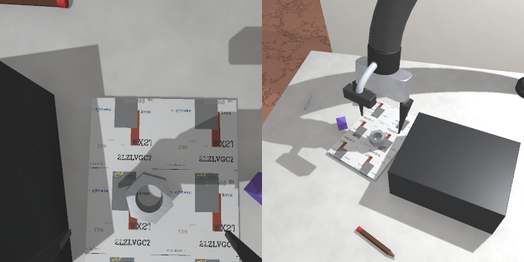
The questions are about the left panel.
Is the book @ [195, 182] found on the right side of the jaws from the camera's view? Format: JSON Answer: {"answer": true}
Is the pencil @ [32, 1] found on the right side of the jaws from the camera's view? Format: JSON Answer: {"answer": false}
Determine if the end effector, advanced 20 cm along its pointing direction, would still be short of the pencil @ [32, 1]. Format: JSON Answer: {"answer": false}
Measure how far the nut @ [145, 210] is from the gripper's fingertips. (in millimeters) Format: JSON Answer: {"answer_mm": 37}
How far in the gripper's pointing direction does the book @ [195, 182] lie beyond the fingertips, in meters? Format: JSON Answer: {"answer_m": 0.056}
